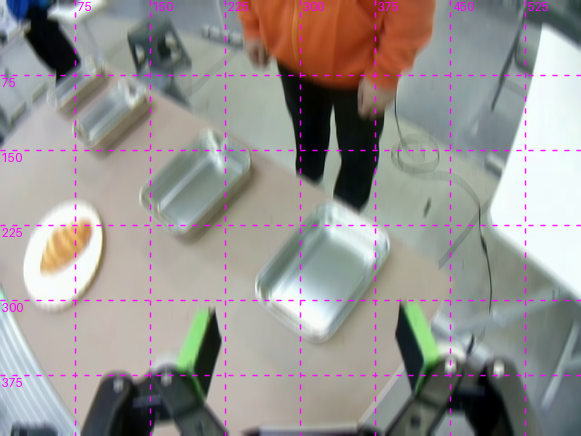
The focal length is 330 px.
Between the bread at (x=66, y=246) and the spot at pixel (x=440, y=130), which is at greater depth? the spot at pixel (x=440, y=130)
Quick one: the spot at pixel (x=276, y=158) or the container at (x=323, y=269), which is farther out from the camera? the spot at pixel (x=276, y=158)
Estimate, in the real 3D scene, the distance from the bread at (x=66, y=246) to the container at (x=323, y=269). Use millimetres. ~467 mm
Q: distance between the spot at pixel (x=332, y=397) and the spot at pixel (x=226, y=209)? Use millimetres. ~350 mm
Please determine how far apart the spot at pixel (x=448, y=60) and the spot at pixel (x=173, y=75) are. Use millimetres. ~2046 mm
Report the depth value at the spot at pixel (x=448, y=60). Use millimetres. ~2026 mm
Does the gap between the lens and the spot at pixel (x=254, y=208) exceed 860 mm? no
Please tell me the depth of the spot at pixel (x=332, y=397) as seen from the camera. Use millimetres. ~413 mm
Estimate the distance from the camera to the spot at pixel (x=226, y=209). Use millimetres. ~560 mm
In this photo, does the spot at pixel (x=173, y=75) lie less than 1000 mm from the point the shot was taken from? no
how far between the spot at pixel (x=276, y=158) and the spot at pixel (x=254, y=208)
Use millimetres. ~1217 mm
